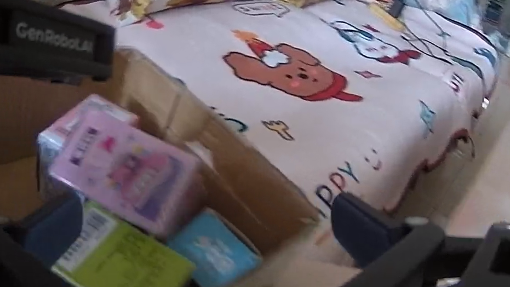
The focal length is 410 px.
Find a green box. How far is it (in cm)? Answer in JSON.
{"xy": [129, 265], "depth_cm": 17.3}
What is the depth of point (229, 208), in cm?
26.3
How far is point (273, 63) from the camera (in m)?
0.79
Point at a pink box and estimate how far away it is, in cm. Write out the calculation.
Position in the image: (129, 172)
Endpoints: (109, 211), (152, 135)
Apparent span = √((152 − 109)² + (211 − 135)²) = 87 px
Actual span ≈ 4.1 cm
Depth = focal length × actual span / apparent span = 410 × 4.1 / 87 = 19.3 cm
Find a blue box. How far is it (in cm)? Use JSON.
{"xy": [214, 251], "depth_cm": 19.5}
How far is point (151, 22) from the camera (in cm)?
79.0
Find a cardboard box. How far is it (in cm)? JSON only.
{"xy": [239, 161], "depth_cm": 25.5}
